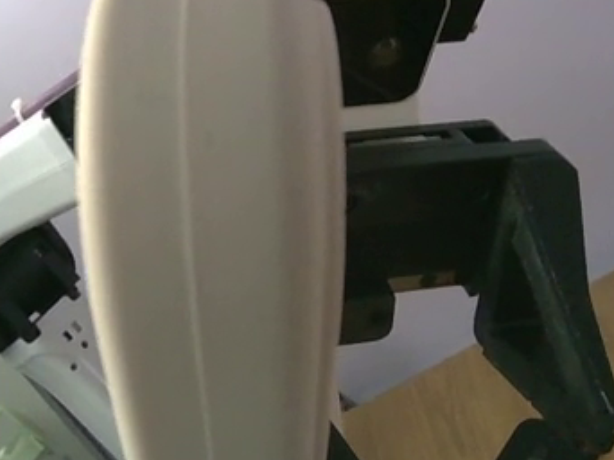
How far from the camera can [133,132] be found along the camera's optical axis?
46mm

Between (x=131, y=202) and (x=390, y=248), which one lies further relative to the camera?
(x=390, y=248)

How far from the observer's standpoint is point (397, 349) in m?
0.86

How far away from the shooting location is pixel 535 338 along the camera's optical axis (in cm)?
22.0

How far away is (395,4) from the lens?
0.17m

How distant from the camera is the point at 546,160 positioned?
22.1 cm

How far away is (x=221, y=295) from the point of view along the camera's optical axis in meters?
0.05

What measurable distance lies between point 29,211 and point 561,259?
31.3 centimetres

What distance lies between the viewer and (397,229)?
0.23 meters

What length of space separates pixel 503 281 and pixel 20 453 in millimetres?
794

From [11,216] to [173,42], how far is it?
16.04 inches

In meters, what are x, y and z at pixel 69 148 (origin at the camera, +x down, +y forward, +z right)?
(-0.042, 0.349, -0.122)

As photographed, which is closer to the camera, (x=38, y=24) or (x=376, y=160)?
(x=376, y=160)

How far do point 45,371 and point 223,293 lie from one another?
498 millimetres

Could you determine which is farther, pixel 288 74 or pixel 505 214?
pixel 505 214

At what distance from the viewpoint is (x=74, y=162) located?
35.6 cm

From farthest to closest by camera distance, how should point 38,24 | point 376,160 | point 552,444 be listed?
1. point 38,24
2. point 552,444
3. point 376,160

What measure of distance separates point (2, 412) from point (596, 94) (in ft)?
2.57

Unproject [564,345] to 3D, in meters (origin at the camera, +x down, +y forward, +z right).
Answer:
(0.030, 0.193, 0.067)

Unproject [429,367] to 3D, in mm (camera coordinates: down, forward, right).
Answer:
(153, 808, 136)

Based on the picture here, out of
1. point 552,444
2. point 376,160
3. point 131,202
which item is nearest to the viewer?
point 131,202

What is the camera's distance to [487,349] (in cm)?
24.3

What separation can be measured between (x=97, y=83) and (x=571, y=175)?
197 millimetres
